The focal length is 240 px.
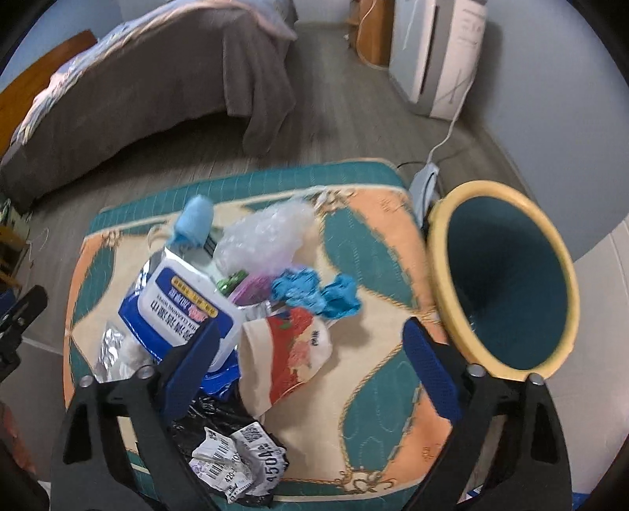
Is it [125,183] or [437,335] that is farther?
[125,183]

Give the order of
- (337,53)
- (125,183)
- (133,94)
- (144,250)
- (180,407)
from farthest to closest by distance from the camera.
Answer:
(337,53) → (125,183) → (133,94) → (144,250) → (180,407)

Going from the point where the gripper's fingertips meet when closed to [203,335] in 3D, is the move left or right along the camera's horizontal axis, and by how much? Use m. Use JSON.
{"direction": "left", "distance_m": 0.045}

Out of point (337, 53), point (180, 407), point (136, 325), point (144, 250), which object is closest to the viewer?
point (180, 407)

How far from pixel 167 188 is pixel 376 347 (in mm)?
745

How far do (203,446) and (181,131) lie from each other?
1049 millimetres

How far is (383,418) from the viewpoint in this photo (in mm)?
170

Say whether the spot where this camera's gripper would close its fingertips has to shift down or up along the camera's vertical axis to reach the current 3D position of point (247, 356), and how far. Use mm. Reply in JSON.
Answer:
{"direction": "down", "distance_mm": 23}

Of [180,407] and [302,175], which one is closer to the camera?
[180,407]

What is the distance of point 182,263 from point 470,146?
97.2 centimetres

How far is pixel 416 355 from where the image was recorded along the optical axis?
9.2cm

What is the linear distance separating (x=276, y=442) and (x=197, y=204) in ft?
0.75

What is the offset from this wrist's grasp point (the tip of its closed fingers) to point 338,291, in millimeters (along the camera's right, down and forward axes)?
(20, -11, 56)

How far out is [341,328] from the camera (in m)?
0.21

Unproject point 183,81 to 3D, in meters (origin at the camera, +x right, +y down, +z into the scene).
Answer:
(-0.351, -0.484, 0.462)

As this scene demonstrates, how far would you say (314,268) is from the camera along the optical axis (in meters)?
0.24

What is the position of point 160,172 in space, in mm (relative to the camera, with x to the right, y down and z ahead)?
(-522, -297, 686)

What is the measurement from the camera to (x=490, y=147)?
25.57 inches

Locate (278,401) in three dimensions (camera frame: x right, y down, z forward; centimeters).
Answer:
(-2.9, 12.9, 18.8)

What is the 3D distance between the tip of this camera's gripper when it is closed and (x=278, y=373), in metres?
0.07

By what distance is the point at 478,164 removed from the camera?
648 millimetres

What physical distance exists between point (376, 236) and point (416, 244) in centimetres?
4.6

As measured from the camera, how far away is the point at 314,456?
159 mm

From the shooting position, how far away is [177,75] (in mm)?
443

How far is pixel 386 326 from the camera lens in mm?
208

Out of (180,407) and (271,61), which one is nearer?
(180,407)

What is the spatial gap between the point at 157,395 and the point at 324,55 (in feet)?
5.82
